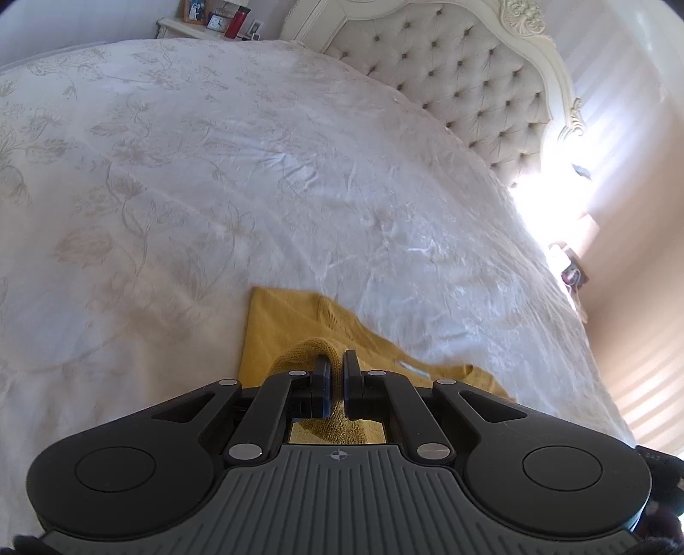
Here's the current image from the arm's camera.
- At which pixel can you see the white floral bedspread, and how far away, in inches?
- (x=213, y=170), 15.8 in
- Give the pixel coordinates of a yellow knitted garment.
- (x=290, y=316)
